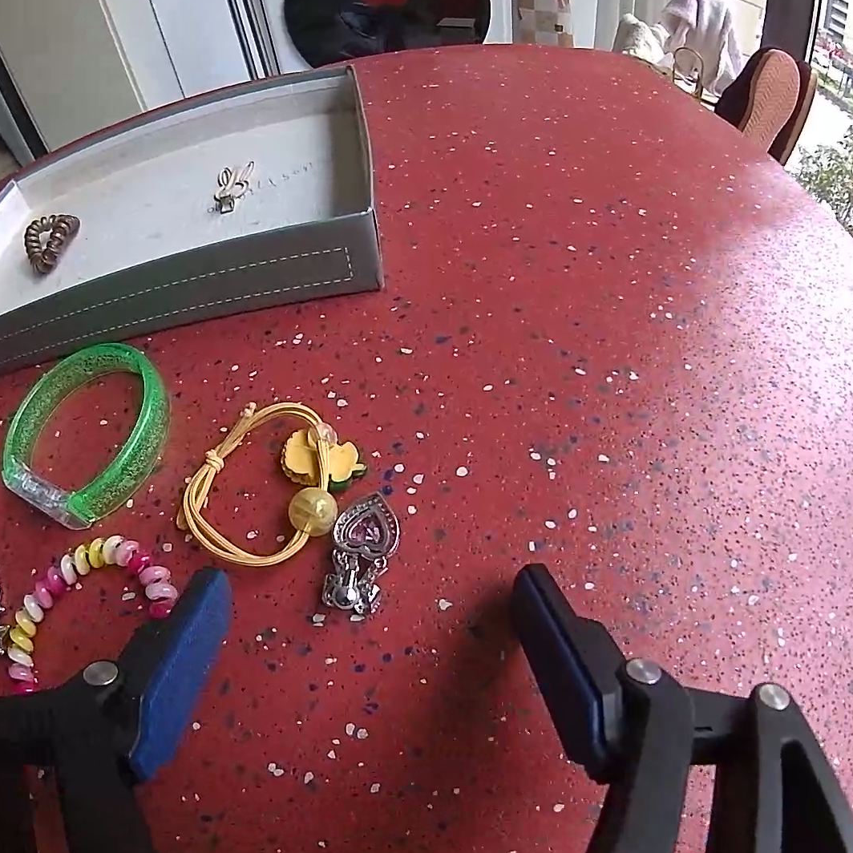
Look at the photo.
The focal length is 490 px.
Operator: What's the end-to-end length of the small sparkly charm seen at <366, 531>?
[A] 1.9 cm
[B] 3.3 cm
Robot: B
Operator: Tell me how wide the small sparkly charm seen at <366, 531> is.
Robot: 1.4 cm
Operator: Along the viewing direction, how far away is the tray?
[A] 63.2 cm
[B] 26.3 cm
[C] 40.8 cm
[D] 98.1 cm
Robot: B
